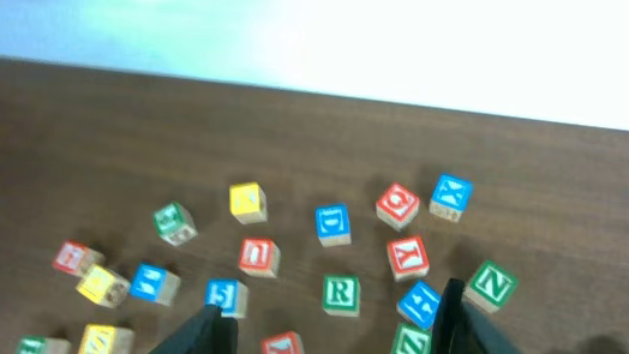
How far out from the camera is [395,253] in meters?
0.351

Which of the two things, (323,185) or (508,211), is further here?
(323,185)

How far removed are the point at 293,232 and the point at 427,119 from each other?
198mm

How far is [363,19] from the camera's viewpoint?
14.55 inches

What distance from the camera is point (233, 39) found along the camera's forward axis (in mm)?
444

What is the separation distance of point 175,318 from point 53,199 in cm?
24.0

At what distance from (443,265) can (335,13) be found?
0.260 m

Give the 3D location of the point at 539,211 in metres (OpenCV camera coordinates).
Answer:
(0.219, 0.034, 0.377)

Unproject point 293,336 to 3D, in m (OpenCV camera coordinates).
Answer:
(-0.018, 0.138, 0.333)

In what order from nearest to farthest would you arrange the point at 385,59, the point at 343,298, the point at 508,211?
the point at 343,298 < the point at 508,211 < the point at 385,59

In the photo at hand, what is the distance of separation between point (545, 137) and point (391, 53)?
0.186m

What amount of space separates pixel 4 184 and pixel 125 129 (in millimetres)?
176

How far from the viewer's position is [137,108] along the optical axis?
0.529 meters

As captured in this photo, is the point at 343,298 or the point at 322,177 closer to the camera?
the point at 343,298

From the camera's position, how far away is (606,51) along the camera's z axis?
1.076ft

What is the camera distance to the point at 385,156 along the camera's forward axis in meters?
0.432

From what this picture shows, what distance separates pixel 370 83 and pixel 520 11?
17.0 centimetres

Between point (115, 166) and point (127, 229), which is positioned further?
point (115, 166)

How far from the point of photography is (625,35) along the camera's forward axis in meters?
0.311

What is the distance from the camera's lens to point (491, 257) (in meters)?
0.365

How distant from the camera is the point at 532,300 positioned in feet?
1.125

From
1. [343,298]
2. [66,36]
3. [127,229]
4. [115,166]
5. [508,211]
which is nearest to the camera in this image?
[343,298]

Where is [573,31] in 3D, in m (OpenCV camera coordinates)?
(0.213, -0.119, 0.321)
